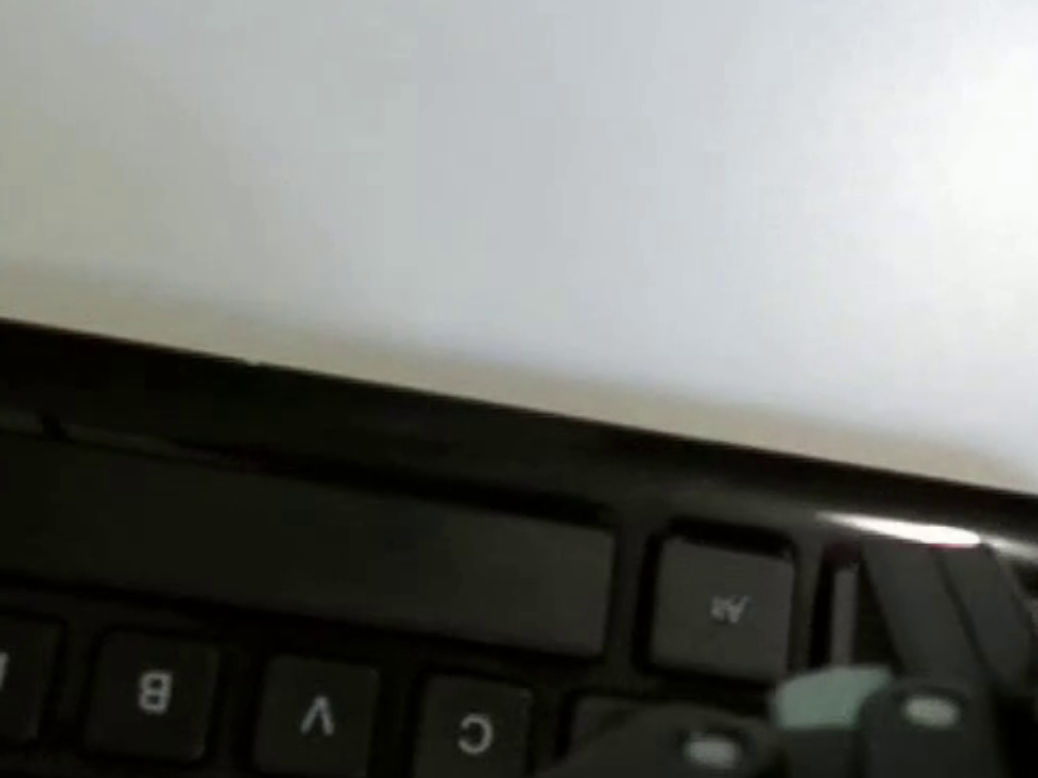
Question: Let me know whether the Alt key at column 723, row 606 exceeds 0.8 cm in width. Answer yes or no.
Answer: yes

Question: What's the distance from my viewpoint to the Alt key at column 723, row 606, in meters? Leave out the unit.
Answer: 0.203

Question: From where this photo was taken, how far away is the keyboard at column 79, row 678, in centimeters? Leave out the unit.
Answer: 18.6

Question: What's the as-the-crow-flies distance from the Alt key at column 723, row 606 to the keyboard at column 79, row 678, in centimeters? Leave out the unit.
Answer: 8.0

